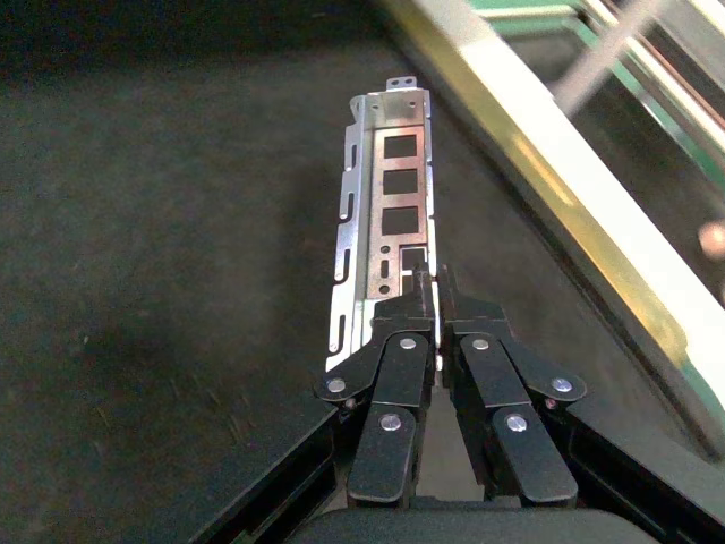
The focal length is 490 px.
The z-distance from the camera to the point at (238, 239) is 28 cm.
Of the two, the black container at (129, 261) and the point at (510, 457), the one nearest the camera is the point at (510, 457).
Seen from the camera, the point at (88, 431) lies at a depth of 21 cm.
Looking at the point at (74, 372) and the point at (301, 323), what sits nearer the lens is the point at (74, 372).
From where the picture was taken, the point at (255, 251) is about 28 cm away.
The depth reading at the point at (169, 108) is 29 cm.
